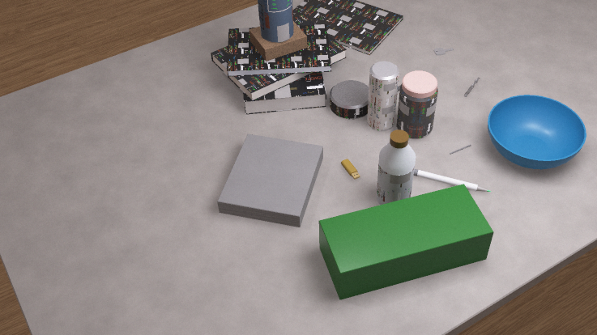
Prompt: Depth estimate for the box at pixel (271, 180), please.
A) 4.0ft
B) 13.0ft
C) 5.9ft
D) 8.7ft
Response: A) 4.0ft

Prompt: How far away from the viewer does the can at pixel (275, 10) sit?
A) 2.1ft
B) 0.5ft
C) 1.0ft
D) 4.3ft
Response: D) 4.3ft

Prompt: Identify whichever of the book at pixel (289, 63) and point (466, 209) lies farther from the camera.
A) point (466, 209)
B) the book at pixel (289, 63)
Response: B) the book at pixel (289, 63)

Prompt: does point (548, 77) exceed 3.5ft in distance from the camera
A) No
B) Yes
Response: B) Yes

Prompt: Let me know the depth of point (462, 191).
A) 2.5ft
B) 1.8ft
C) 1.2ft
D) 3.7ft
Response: D) 3.7ft

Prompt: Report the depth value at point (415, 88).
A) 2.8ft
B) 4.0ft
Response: B) 4.0ft

